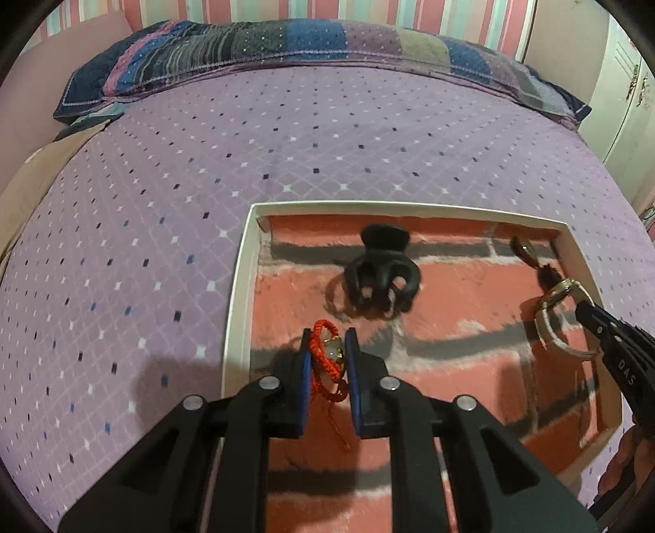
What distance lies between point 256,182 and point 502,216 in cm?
24.0

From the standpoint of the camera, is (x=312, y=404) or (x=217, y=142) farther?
(x=217, y=142)

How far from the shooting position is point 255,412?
60 millimetres

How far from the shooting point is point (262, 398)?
0.066 meters

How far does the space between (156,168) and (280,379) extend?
328mm

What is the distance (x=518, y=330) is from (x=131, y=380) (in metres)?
0.303

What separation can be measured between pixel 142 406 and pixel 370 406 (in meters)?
0.162

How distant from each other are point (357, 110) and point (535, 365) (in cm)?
40.0

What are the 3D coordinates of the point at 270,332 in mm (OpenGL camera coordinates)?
(-37, -43, -157)

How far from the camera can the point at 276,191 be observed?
231mm

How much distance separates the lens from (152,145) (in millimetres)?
299

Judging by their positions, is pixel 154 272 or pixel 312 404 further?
pixel 154 272

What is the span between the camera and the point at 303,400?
69mm

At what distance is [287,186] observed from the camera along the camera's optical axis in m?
0.234

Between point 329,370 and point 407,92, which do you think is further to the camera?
point 407,92

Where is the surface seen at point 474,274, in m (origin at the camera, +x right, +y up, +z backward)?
(0.122, -0.006, -0.185)

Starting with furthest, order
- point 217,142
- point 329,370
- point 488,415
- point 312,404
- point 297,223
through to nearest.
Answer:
point 217,142
point 297,223
point 312,404
point 329,370
point 488,415

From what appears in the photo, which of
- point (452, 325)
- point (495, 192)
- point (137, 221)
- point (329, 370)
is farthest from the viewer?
point (495, 192)

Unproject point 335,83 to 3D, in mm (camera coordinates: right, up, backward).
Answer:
(17, 385, -431)

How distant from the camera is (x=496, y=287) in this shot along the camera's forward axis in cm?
17.9

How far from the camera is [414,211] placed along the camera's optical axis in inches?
7.26

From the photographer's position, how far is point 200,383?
0.136 metres

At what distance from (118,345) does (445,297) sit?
0.852 ft
